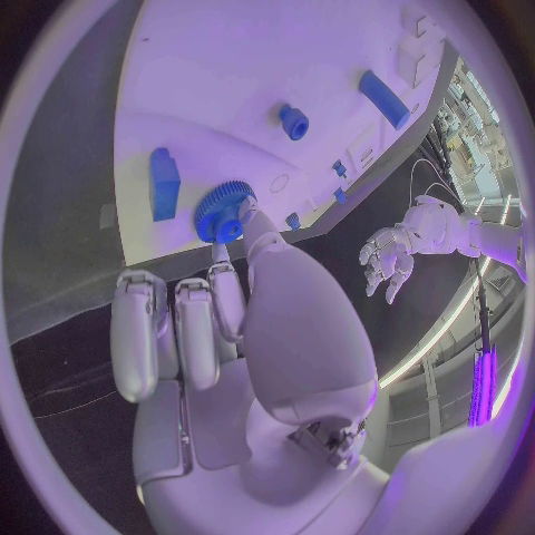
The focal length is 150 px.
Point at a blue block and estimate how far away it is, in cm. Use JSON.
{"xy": [164, 190], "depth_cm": 5.2}
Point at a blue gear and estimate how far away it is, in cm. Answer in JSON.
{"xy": [216, 216], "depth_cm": 11.2}
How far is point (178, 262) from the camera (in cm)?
16.9
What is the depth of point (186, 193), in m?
0.090
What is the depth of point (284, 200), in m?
0.188
